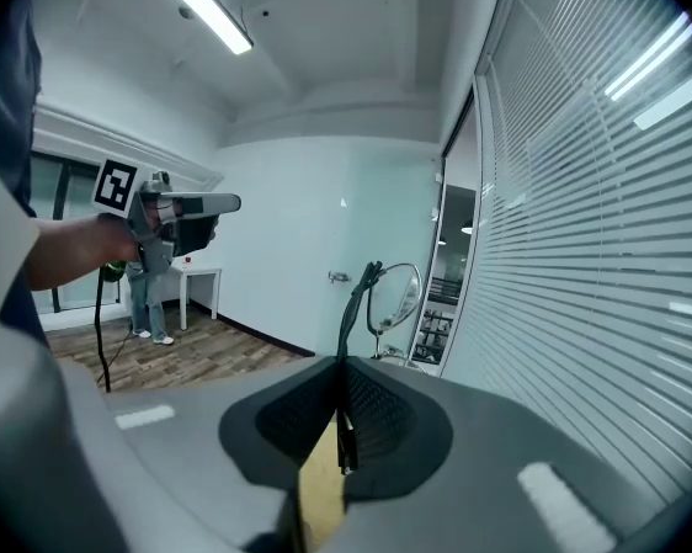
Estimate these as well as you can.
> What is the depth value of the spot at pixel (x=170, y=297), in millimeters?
2137
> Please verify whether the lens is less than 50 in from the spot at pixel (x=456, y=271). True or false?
false
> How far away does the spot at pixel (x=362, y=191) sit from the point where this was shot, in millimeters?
1684
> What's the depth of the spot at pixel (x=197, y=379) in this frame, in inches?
47.5
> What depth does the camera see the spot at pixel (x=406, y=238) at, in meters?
1.627
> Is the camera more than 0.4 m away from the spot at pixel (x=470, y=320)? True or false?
true
